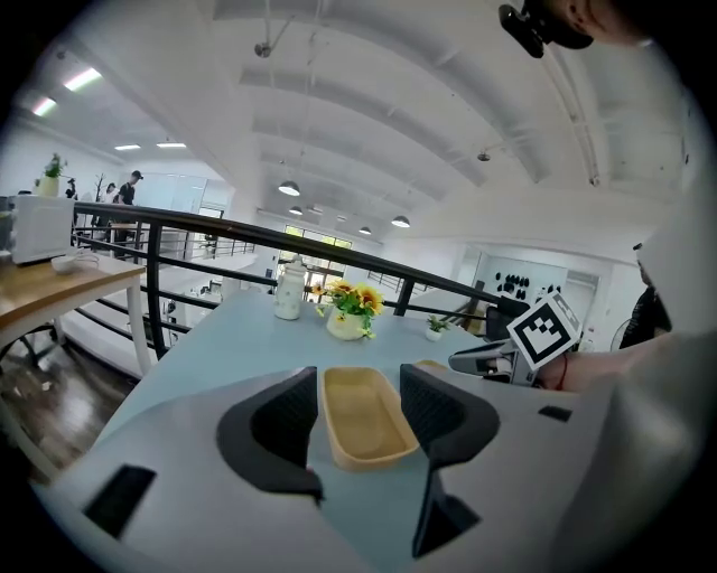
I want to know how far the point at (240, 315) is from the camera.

42.2 centimetres, roughly.

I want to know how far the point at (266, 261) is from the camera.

621.9 centimetres, roughly.

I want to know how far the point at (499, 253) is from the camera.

432.6 centimetres, roughly.

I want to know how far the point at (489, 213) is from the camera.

324.6 centimetres, roughly.

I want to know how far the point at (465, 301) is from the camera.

332.7 centimetres, roughly.

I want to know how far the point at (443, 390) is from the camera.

6.0 centimetres, roughly.

